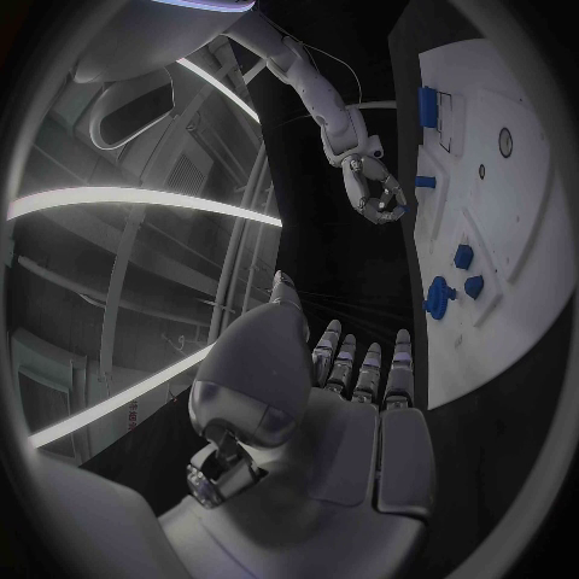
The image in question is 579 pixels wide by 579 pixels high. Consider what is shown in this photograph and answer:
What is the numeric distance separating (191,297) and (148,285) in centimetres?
63.0

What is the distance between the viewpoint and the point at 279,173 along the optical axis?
158.5 centimetres

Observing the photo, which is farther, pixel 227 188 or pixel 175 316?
pixel 227 188

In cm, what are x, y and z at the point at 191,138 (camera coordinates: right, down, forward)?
(-159.8, -196.3, 189.6)

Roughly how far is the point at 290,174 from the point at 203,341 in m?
2.298

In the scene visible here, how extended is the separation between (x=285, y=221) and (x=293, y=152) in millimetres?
701

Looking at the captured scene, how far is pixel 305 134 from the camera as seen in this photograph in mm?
1195

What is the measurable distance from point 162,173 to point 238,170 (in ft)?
4.593

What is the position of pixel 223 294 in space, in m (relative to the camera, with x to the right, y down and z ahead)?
(-0.906, 0.048, 2.100)

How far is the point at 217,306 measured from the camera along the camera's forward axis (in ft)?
6.727

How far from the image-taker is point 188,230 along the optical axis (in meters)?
2.007

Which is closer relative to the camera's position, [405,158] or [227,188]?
[405,158]

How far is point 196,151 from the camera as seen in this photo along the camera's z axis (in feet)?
6.606

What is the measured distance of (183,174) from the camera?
6.295 ft

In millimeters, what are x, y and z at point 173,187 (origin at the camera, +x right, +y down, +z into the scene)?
(-1688, -1184, 1807)

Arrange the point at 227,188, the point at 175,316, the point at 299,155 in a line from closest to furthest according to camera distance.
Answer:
the point at 299,155
the point at 175,316
the point at 227,188

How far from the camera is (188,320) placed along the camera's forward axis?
6.843ft

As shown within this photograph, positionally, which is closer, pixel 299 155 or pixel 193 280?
pixel 299 155

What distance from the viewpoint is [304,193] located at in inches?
61.91

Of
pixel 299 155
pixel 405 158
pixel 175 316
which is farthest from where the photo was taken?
pixel 175 316

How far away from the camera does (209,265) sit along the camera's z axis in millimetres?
2303

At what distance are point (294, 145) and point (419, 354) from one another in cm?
160.5

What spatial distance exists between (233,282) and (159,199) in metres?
1.284
